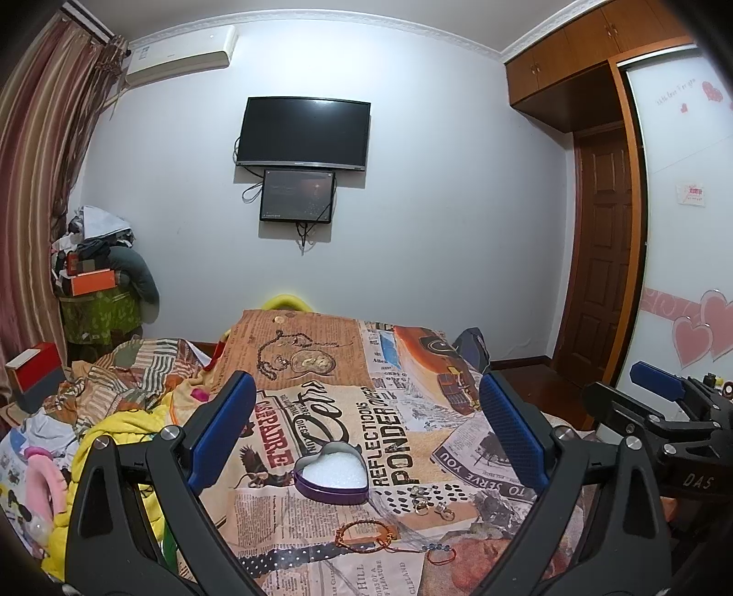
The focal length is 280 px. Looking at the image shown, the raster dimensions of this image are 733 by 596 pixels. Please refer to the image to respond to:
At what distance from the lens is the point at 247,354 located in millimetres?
706

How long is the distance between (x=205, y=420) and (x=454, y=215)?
1804 millimetres

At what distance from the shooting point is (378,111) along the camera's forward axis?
1461 mm

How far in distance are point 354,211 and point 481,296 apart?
1.025 m

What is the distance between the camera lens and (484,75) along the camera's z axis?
1.507m

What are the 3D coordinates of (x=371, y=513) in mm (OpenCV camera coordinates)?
(4, 276, 279)

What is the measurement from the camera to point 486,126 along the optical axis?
1.597 meters

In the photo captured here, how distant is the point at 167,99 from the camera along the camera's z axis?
45.58 inches

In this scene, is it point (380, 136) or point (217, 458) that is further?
point (380, 136)

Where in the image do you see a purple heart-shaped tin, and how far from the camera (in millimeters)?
(331, 472), 325 millimeters

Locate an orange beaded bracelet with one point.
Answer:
(364,537)

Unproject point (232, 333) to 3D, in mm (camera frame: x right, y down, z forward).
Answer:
(-403, 112, 764)

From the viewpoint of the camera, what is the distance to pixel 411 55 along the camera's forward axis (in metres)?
1.395

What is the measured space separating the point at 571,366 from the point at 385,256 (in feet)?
5.591

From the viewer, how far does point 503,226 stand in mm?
1768

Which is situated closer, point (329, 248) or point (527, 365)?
point (329, 248)

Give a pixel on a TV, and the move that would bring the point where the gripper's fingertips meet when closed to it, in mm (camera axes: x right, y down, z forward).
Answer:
[305, 133], offset (-348, -934, 1222)

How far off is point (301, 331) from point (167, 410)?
49.3 cm

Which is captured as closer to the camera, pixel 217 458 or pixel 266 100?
pixel 217 458

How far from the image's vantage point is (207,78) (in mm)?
1192
